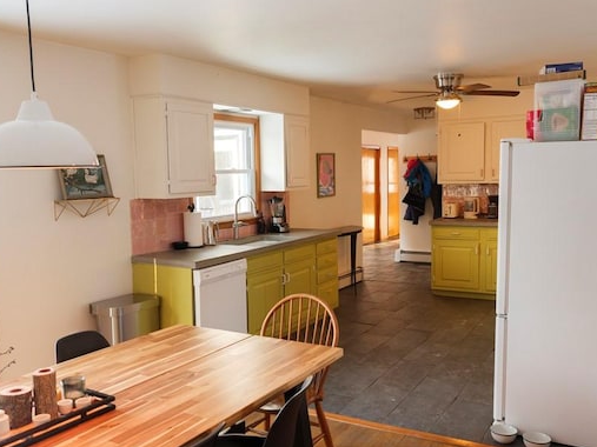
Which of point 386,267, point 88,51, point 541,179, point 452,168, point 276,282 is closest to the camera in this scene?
point 541,179

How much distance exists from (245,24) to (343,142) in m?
4.06

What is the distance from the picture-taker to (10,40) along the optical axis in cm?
344

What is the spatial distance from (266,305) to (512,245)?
2.34 m

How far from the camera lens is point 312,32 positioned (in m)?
3.61

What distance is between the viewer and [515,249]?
3.15 meters

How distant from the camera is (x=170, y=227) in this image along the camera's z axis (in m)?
4.71

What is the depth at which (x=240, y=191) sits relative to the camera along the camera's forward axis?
18.9 feet

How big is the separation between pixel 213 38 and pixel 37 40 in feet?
3.66

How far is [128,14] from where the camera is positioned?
312cm

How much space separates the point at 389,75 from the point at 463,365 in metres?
2.67

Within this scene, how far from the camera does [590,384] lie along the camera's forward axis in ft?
9.86

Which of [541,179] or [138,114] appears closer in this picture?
[541,179]

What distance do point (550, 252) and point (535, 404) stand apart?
848 millimetres

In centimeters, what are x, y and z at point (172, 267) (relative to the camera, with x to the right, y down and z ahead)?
(-92, 32, 415)

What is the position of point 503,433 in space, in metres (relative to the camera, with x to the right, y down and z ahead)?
(1.12, 1.15, 3.12)

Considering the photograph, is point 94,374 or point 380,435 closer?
point 94,374

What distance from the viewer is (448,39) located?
3936 millimetres

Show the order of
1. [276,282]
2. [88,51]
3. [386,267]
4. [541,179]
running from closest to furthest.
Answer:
[541,179] < [88,51] < [276,282] < [386,267]

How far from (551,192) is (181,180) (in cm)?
260

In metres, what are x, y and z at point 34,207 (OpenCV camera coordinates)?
(-1.68, -0.10, 3.60)

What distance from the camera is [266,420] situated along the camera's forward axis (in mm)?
2835

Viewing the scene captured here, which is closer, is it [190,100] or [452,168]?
[190,100]
